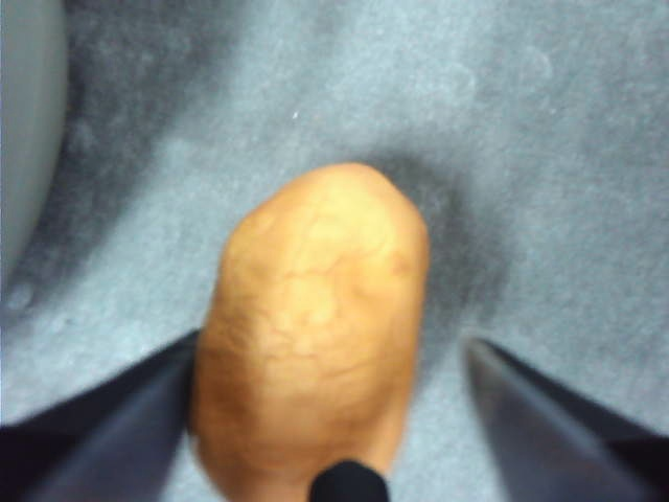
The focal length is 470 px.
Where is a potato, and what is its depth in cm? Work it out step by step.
Pixel: (312, 324)
Opposite edges: (205, 320), (416, 349)
Apparent size = √((416 − 205)² + (349 − 320)²) = 213 px
Physical size ≈ 5.0 cm
Depth = focal length × physical size ÷ apparent size = 470 × 5.0 ÷ 213 = 11.0 cm
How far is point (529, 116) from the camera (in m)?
0.151
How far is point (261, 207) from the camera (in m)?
0.118
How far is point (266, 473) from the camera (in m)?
0.102
